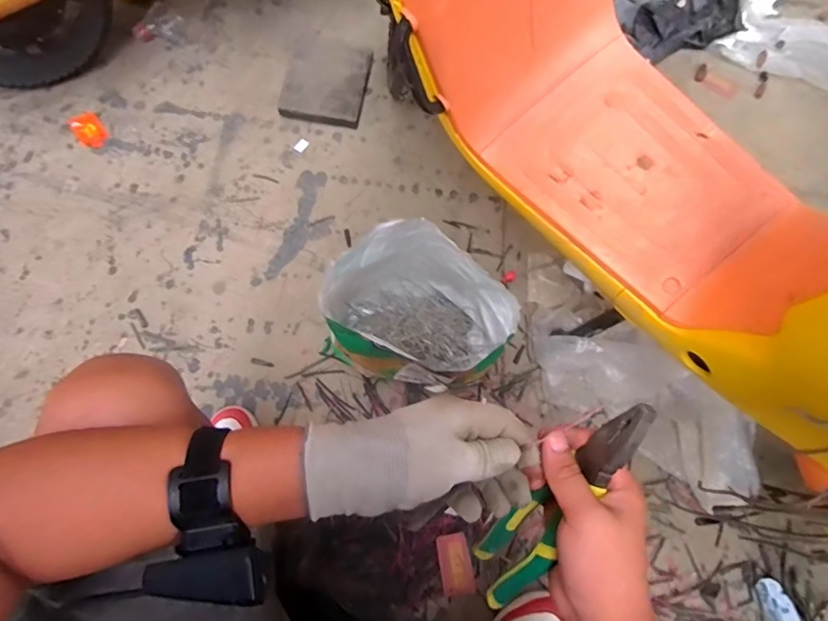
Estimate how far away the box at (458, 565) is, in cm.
78.3
